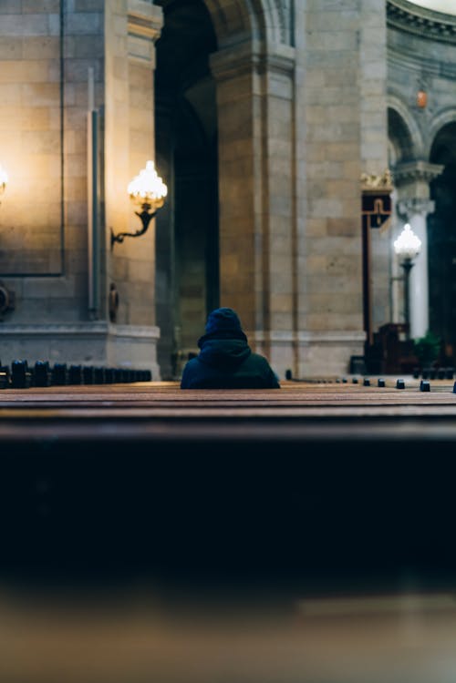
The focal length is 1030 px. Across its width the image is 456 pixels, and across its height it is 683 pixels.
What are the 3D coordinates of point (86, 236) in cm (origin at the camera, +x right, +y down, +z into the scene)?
(-165, -123, 1203)

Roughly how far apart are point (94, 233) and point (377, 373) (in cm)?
604

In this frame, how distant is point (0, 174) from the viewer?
11586 mm

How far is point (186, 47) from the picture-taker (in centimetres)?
1975

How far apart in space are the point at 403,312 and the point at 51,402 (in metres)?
25.1

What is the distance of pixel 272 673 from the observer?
124cm

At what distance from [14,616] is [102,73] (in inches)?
450

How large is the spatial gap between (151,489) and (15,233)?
1107 centimetres

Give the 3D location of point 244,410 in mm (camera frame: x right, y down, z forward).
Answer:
(32, 131, 1963)

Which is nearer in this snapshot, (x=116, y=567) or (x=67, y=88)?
(x=116, y=567)

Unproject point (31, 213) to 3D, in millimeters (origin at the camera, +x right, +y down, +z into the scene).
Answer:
(-2293, -1495, 12062)

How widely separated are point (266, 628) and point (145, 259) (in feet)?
40.8

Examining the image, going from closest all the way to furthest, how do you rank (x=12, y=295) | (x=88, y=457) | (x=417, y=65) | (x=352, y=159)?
(x=88, y=457), (x=12, y=295), (x=352, y=159), (x=417, y=65)

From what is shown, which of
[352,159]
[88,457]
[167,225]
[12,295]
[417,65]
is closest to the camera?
[88,457]

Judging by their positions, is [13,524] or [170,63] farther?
[170,63]

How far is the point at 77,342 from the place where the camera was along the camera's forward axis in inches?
471

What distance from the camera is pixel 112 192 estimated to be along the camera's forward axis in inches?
495

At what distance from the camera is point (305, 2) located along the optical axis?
1633 cm

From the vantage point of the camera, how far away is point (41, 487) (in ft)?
4.25

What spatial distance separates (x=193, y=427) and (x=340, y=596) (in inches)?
12.0

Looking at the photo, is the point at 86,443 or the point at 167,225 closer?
the point at 86,443

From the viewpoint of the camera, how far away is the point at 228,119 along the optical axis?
53.7 ft

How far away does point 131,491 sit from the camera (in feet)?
4.28
